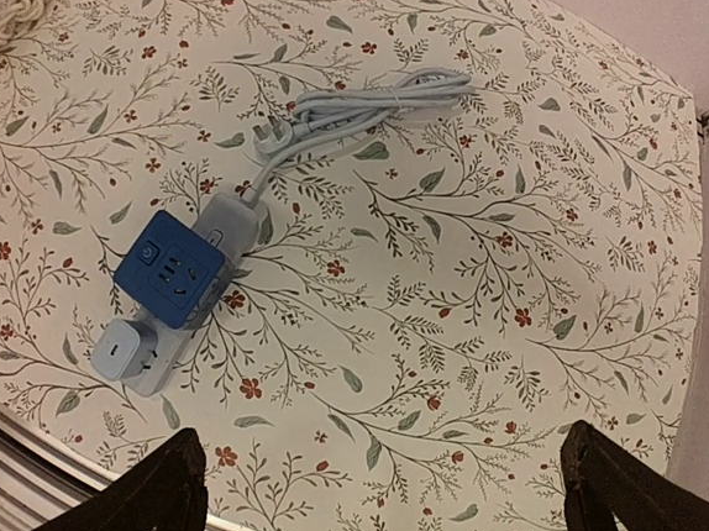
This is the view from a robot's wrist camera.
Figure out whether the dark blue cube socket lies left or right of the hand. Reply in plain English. Left, I think.
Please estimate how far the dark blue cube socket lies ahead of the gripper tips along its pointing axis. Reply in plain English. Approximately 15.2 centimeters.
